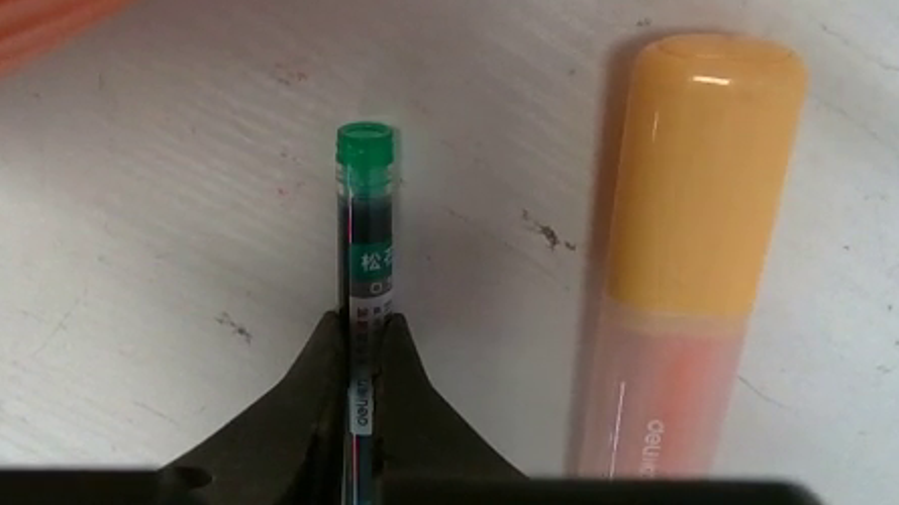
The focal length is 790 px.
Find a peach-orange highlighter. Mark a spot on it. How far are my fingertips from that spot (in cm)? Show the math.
Where the fingertips would meet: pixel (367, 334), depth ≈ 14.9 cm
Peach-orange highlighter: pixel (712, 114), depth ≈ 11.5 cm
Forward = object depth - fingertip depth = 11.5 - 14.9 = -3.4 cm
Right of the fingertips ≈ 5.2 cm
Down from the fingertips ≈ -3.6 cm
Straight-line distance = sqrt(forward^2 + right^2 + down^2) = sqrt((-3.4)^2 + 5.2^2 + (-3.6)^2) = 7.2 cm
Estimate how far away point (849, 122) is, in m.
0.12
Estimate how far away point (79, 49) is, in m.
0.13
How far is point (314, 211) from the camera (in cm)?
14.0
